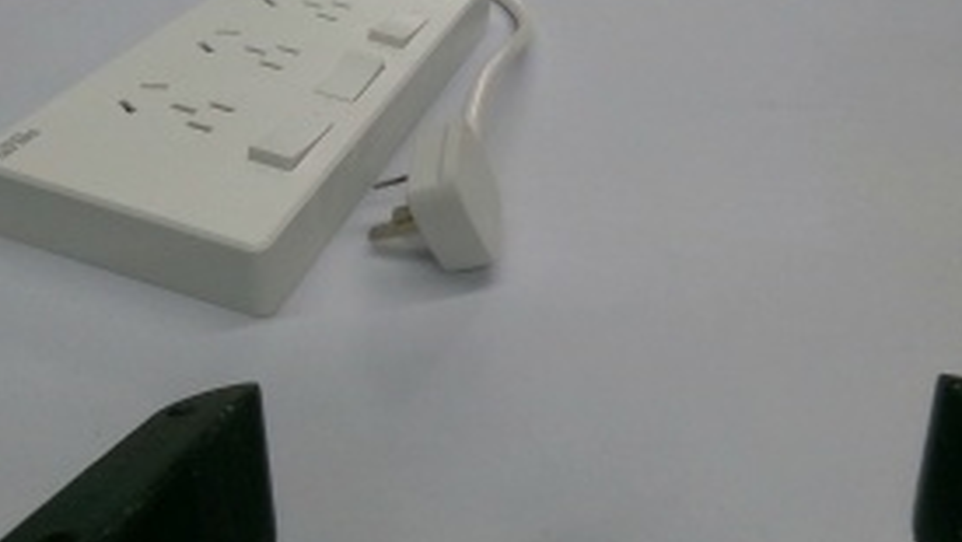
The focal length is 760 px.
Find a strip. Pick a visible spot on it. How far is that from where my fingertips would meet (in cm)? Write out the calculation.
Where the fingertips would meet: at (579, 421), depth ≈ 11.4 cm
Strip: at (239, 117), depth ≈ 23.2 cm
Ahead = object depth − fingertip depth = 23.2 − 11.4 = 11.8 cm
Right of the fingertips ≈ -9.4 cm
Down from the fingertips ≈ -8.5 cm
Straight-line distance = √(ahead² + right² + down²) = √(11.8² + (-9.4)² + (-8.5)²) = 17.3 cm
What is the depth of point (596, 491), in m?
0.190
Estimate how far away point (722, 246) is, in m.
0.270
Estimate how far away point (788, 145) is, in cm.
32.9
